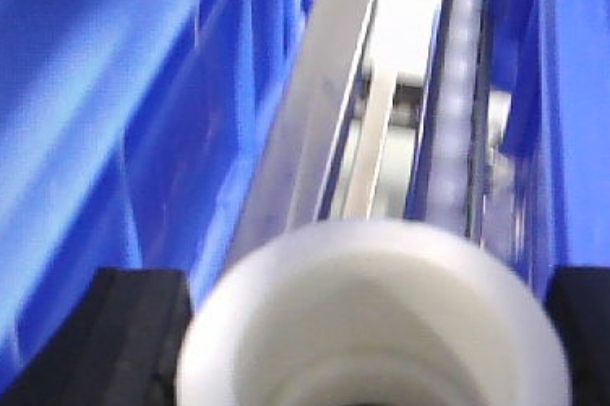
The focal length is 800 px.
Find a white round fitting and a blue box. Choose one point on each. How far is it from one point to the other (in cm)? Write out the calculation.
White round fitting: pixel (386, 327), depth ≈ 10.8 cm
Blue box: pixel (77, 15), depth ≈ 50.5 cm
Difference in the image plane ≈ 20.4 cm
Depth difference = 50.5 - 10.8 = 39.7 cm
Distance = √(difference in the image plane² + depth difference²) = √(20.4² + 39.7²) = 44.6 cm
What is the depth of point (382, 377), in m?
0.110
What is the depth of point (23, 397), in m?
0.081
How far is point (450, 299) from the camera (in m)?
0.103
